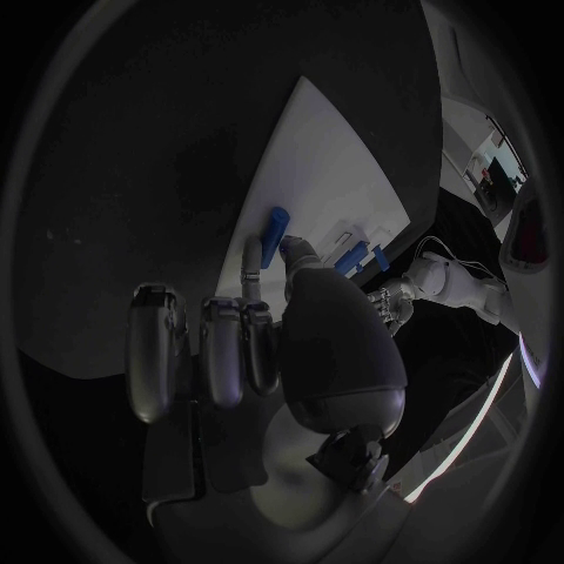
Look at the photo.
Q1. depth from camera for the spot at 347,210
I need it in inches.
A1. I'd estimate 6.1 inches.

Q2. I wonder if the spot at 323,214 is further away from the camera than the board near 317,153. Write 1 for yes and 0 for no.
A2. 1

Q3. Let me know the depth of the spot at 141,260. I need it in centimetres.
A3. Depth: 10.4 centimetres.

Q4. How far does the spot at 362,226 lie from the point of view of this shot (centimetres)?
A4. Maybe 19.0 centimetres.

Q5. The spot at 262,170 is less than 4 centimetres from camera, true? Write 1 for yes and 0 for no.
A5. 0

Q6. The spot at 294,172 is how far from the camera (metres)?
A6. About 0.098 metres.

